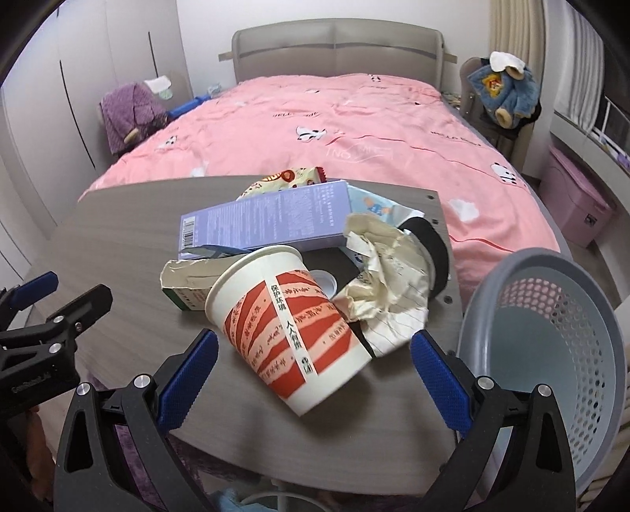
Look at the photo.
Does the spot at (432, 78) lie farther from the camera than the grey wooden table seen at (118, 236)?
Yes.

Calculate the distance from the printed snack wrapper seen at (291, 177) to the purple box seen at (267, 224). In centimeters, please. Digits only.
8.0

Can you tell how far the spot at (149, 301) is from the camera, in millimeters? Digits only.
193

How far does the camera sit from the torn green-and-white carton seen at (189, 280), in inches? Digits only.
6.4

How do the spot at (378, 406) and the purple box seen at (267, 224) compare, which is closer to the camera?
spot at (378, 406)

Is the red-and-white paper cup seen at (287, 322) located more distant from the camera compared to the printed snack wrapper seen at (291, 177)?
No.

